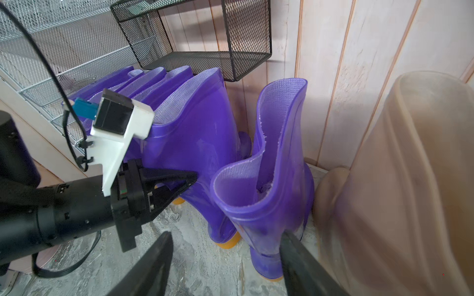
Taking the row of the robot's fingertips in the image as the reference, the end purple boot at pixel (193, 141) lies above it.
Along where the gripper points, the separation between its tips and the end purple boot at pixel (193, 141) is 12 centimeters.
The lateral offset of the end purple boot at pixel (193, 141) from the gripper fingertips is 4 centimeters to the left.
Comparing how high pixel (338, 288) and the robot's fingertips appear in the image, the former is lower.
